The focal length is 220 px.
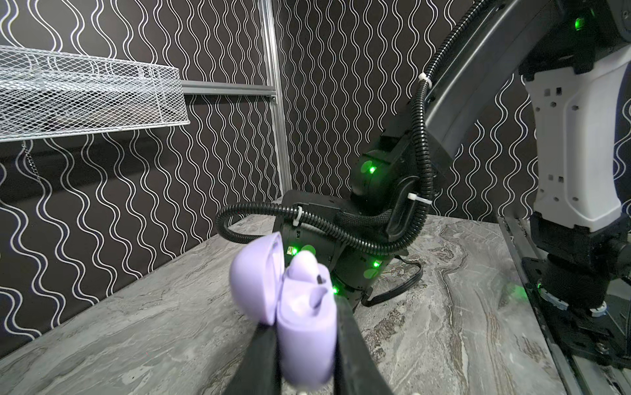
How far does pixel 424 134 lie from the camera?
0.19 metres

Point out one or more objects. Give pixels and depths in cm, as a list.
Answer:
- lavender charging case [304,338]: 6.6 cm

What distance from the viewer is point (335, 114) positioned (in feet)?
2.55

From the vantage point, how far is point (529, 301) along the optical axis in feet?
1.17

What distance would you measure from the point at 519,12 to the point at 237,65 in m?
0.73

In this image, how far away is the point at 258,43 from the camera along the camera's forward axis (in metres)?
0.81

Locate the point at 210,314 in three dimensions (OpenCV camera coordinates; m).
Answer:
(-0.175, 0.215, 0.389)

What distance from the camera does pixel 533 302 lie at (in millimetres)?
353

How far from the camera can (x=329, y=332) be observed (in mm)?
68

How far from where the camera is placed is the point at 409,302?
0.38 m

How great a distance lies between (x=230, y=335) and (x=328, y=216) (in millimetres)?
285

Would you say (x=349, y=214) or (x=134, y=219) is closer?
(x=349, y=214)

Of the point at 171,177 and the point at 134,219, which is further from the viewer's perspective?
the point at 171,177

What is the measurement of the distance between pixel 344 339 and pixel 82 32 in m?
0.66

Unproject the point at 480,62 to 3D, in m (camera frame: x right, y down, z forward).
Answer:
(0.153, -0.102, 0.198)

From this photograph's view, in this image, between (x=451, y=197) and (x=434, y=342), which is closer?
(x=434, y=342)

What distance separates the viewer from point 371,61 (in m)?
0.66

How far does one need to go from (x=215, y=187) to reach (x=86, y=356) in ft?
1.43
